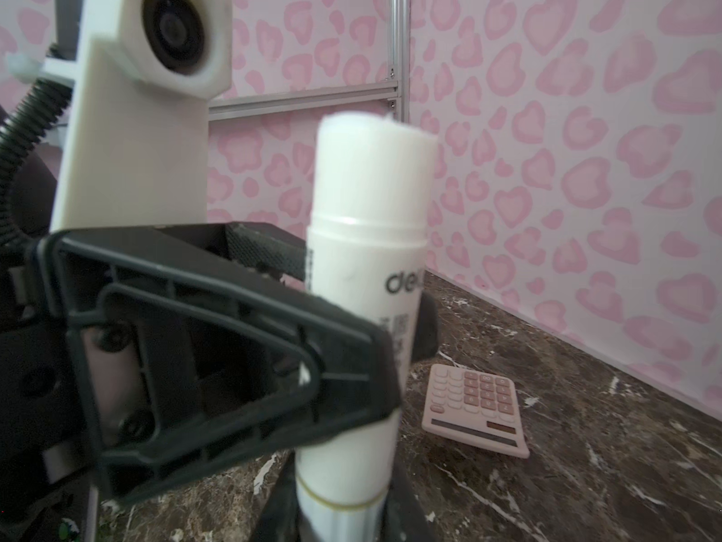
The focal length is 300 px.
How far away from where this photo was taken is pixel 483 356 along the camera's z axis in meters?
0.54

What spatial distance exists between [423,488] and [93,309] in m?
0.40

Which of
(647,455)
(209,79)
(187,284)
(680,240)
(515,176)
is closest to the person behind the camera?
(187,284)

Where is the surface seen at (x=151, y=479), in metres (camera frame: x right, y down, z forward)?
(-0.052, 0.048, 0.071)

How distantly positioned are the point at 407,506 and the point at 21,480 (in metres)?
0.09

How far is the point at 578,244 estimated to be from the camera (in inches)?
21.07

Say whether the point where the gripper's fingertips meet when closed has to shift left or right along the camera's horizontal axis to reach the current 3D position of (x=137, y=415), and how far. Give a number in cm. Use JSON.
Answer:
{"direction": "left", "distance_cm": 4.8}

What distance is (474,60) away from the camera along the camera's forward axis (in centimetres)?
58.3

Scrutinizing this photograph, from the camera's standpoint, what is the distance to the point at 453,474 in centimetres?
37.7

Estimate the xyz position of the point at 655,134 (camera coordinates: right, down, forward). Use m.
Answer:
(0.381, -0.167, 0.427)

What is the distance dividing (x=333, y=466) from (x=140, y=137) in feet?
0.35

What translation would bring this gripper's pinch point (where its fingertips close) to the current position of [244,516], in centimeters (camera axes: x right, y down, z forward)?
(-12.7, 21.6, 24.6)

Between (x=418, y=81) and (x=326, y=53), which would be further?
(x=418, y=81)

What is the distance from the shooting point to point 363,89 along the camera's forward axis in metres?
0.65

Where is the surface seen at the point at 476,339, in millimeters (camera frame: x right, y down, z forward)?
(207, 118, 569)

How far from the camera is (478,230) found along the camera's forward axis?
68.0cm

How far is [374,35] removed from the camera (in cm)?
66.3

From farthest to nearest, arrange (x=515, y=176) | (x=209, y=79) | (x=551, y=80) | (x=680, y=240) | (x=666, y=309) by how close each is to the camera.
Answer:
(x=515, y=176)
(x=551, y=80)
(x=666, y=309)
(x=680, y=240)
(x=209, y=79)

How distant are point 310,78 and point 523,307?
61.6 centimetres

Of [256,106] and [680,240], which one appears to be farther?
[256,106]

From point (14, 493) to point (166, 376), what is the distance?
43 mm

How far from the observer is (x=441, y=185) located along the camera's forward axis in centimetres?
72.3

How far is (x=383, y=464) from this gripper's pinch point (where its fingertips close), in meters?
0.03

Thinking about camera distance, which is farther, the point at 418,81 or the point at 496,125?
the point at 418,81

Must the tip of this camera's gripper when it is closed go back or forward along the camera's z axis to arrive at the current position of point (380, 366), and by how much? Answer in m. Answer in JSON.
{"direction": "back", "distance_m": 0.042}

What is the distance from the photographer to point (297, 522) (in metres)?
0.07

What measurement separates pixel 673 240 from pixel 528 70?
1.036 ft
